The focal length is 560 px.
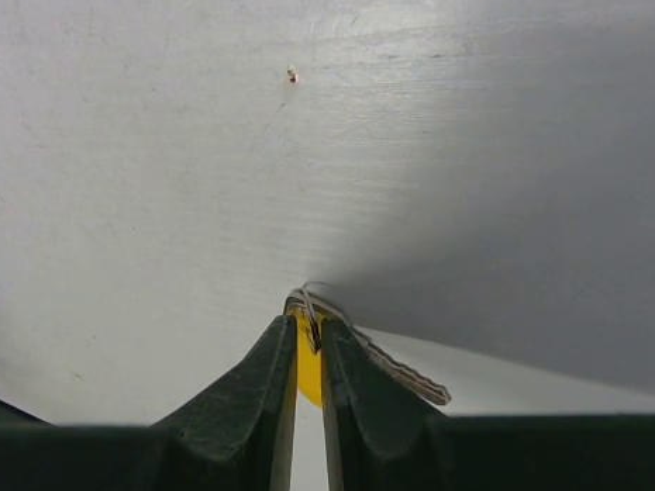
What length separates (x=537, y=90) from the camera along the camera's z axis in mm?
91

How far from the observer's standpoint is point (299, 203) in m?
0.135

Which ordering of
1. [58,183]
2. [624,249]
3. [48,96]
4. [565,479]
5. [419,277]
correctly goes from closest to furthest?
[565,479]
[624,249]
[419,277]
[48,96]
[58,183]

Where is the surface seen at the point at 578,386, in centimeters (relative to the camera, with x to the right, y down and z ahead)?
(5.9, 3.3, 13.0)

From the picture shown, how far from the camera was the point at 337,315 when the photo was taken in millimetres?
154

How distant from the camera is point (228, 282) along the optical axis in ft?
0.567

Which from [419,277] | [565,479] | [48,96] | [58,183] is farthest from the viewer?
[58,183]

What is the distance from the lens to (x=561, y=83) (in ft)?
0.291

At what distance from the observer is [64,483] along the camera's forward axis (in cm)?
3.0

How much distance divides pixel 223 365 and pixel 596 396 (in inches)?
5.23

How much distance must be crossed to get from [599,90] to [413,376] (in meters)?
0.094

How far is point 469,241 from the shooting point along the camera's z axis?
0.118m

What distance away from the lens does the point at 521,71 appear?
9.0cm

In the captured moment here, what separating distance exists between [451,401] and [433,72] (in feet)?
0.321

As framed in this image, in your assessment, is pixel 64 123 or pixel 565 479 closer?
pixel 565 479

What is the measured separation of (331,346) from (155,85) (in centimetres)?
7.4

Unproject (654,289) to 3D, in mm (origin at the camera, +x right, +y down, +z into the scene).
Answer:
(61, 8, 104)

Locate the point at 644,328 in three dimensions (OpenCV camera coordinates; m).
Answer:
(0.064, 0.017, 0.111)

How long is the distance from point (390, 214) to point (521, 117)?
37 millimetres

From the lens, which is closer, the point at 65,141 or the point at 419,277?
the point at 419,277

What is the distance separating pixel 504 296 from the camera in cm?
12.3

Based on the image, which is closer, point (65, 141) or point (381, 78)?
point (381, 78)

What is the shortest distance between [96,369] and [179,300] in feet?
0.411
